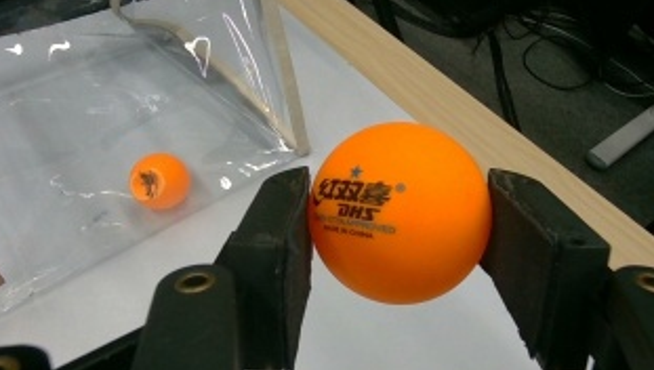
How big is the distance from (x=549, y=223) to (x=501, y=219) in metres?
0.014

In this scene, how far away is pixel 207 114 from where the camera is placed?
0.405 m

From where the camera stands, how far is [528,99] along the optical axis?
142.3cm

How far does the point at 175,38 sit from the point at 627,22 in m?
1.392

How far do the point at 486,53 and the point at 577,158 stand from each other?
504 millimetres

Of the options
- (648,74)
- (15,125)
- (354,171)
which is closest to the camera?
(354,171)

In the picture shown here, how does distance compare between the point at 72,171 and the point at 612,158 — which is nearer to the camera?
the point at 72,171

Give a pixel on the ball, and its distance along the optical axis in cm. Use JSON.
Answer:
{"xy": [400, 211], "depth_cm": 8.2}

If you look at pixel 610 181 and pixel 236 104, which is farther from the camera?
pixel 610 181

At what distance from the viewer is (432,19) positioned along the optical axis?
5.322ft

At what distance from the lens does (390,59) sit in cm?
50.4

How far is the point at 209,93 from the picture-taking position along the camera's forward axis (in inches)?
16.60

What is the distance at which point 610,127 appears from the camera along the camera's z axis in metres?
1.369

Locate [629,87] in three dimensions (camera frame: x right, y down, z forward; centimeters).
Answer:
(103.7, -33.5, 147.7)

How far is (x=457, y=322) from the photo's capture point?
30.4 centimetres

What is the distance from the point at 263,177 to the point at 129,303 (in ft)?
0.425

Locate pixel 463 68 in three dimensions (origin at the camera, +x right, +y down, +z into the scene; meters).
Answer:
(0.462, -0.394, 1.504)

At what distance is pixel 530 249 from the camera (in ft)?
0.245
